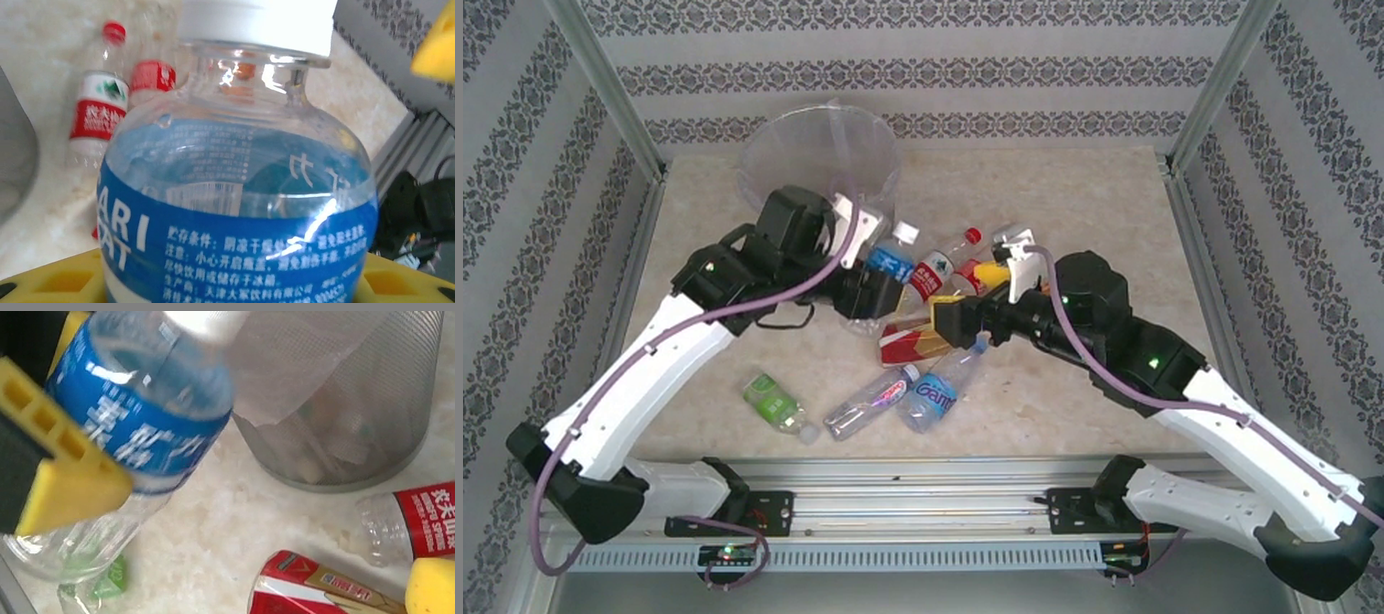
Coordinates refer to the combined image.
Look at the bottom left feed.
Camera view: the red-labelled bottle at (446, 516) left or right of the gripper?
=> right
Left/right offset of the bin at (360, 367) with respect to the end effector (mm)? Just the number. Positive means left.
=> -128
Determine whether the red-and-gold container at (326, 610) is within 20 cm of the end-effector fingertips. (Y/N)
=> N
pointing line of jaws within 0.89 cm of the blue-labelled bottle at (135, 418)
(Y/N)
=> N
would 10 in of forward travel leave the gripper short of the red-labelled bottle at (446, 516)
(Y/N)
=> N
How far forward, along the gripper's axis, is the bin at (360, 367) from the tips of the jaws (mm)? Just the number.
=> 244
